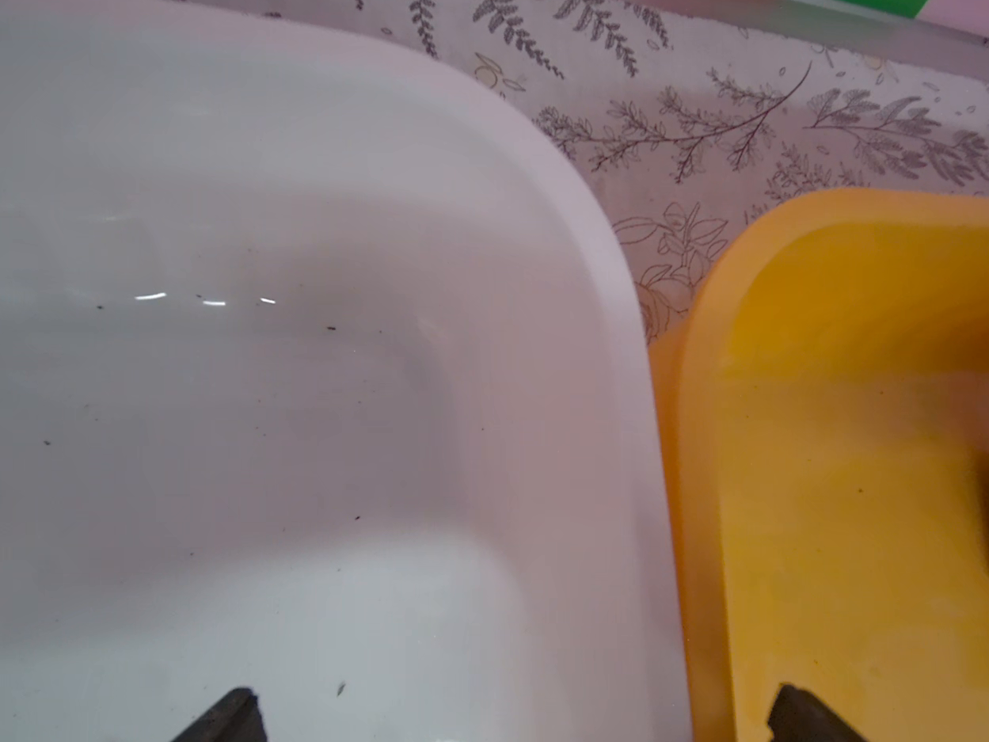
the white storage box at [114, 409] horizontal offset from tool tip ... Left 10.2 centimeters.
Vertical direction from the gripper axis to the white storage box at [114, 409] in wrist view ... Up.
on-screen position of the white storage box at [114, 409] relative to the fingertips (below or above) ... Above.
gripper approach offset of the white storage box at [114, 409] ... 5.5 centimeters.
